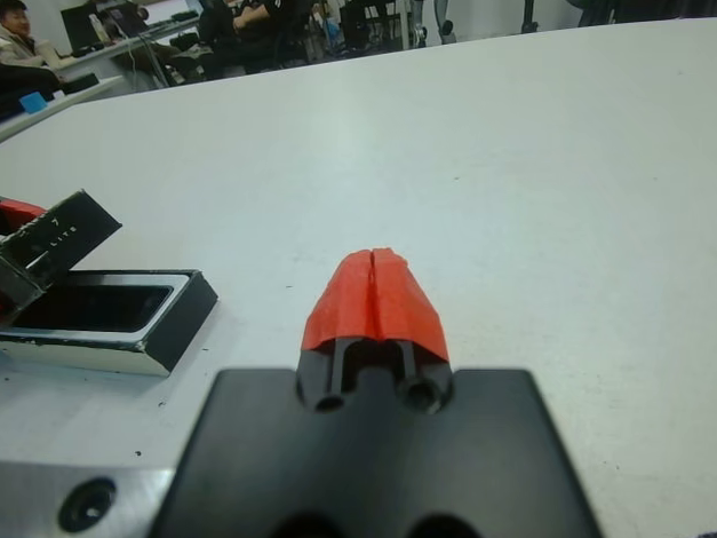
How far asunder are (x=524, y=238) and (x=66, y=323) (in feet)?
0.74

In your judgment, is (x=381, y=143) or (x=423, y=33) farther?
(x=423, y=33)

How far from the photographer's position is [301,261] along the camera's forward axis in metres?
0.20

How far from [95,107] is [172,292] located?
2.405 ft

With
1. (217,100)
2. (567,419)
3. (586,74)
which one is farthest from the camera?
(217,100)

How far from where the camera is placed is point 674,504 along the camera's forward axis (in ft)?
0.27

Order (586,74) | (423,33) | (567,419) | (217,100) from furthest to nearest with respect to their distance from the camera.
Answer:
(423,33) > (217,100) > (586,74) > (567,419)

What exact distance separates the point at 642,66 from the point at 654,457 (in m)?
0.39

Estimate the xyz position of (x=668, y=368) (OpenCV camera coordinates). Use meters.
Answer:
(0.105, 0.033, 0.108)

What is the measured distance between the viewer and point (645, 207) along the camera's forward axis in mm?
173

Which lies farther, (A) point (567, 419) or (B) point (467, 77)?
(B) point (467, 77)

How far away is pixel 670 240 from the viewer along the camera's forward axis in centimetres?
15.2

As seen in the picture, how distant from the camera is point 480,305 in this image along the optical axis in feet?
0.48

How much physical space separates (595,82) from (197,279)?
0.38 meters

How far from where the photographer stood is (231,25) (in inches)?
83.59

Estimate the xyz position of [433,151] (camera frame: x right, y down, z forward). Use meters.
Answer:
(0.058, -0.090, 0.267)

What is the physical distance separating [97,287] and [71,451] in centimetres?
8.2

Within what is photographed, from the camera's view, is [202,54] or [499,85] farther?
[202,54]

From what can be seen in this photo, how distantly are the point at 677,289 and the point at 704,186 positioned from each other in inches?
3.59

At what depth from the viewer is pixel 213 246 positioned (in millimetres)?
224

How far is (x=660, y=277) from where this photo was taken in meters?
0.14

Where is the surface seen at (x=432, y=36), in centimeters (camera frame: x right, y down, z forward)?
(50.9, -158.3, 239.8)

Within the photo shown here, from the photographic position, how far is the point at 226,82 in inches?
24.15
